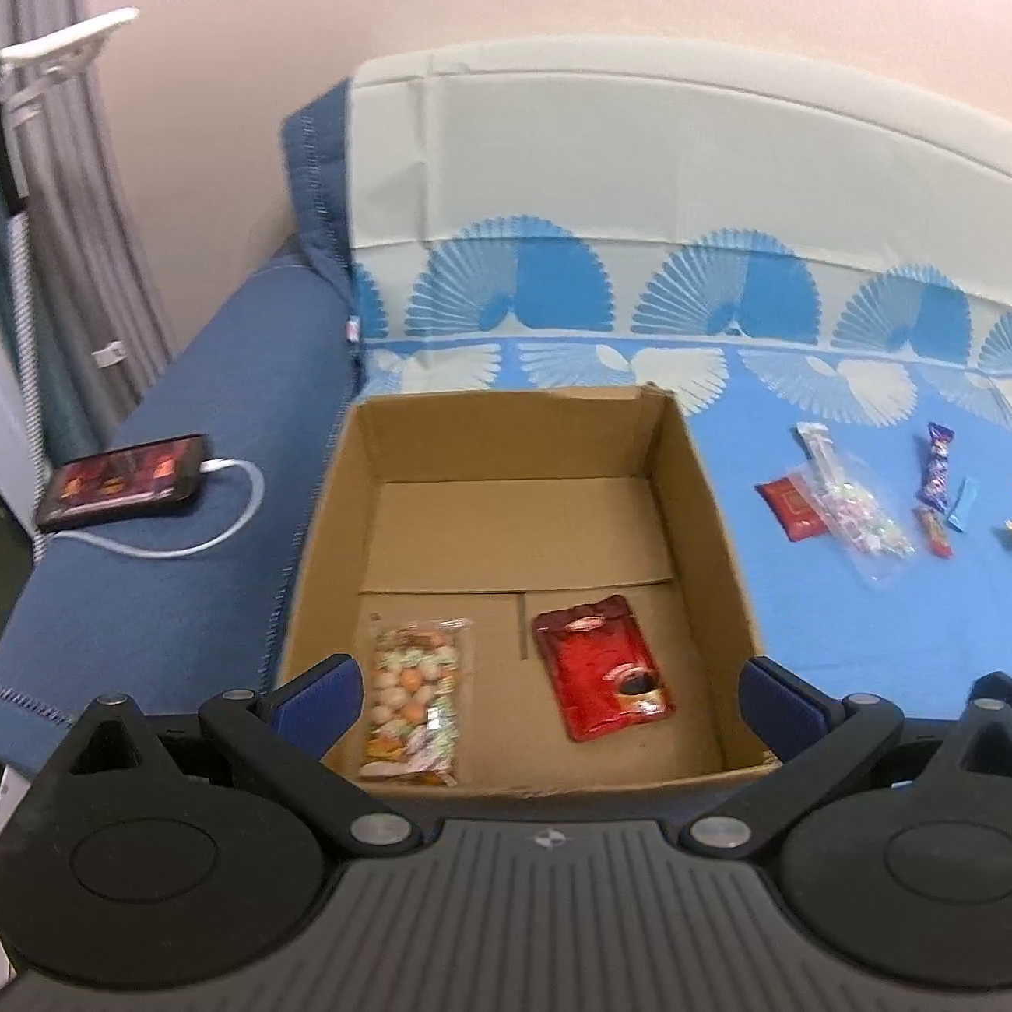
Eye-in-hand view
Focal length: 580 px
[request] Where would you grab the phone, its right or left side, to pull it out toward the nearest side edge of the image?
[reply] left
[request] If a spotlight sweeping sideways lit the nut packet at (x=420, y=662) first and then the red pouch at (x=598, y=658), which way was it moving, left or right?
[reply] right
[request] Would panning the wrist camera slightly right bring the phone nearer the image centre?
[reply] no
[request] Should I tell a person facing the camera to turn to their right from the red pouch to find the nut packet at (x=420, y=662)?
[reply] yes
